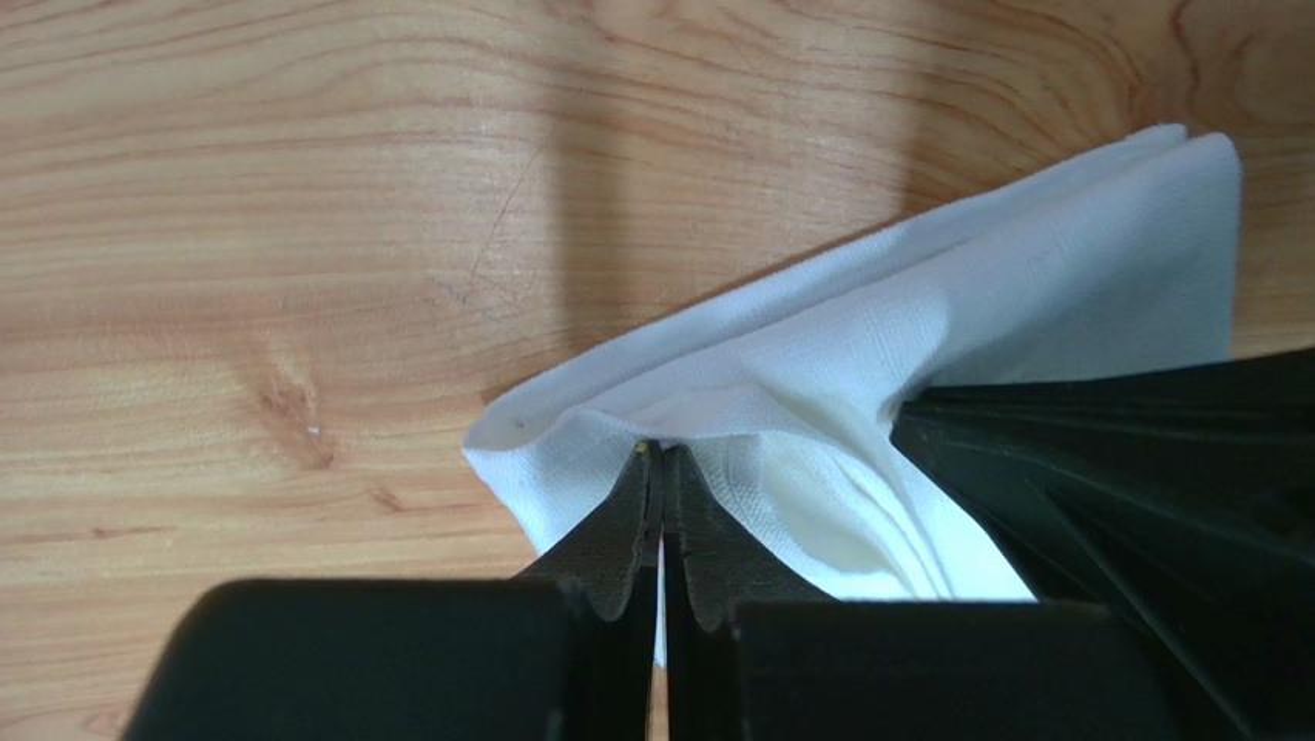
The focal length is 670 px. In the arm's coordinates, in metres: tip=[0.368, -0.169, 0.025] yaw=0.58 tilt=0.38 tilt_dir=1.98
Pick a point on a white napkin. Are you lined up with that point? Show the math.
White napkin: at (1056, 281)
Spot straight below the gripper: (659, 417)
Gap right in the picture ~ 0.080 m
Gap up in the picture ~ 0.041 m
Picture right, in the arm's axes = (cos(yaw), sin(yaw)) = (cos(0.58), sin(0.58)) = (0.836, 0.548)
Picture up, in the arm's axes = (-sin(yaw), cos(yaw)) = (-0.548, 0.836)
Move = gap right * picture right + gap up * picture up = 0.080 * (0.836, 0.548) + 0.041 * (-0.548, 0.836) = (0.044, 0.078) m
Goal = tip + move = (0.368, -0.169) + (0.044, 0.078) = (0.412, -0.091) m
Length of the move = sqrt(0.044**2 + 0.078**2) = 0.090 m
Lined up (within 0.02 m)? 0.090 >= 0.02, so no
